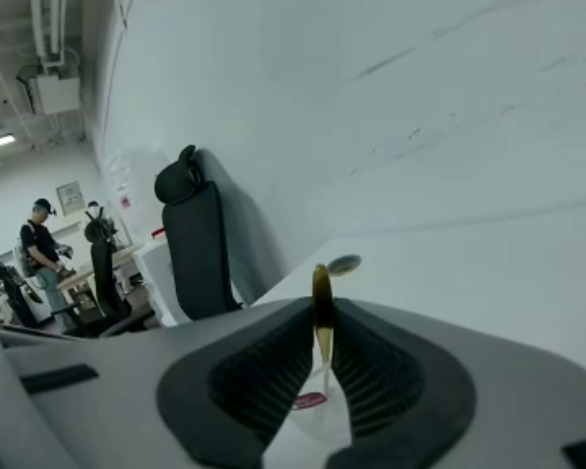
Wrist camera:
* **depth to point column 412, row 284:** 303 mm
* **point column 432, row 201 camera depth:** 385 mm
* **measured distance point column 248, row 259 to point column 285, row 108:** 620 mm
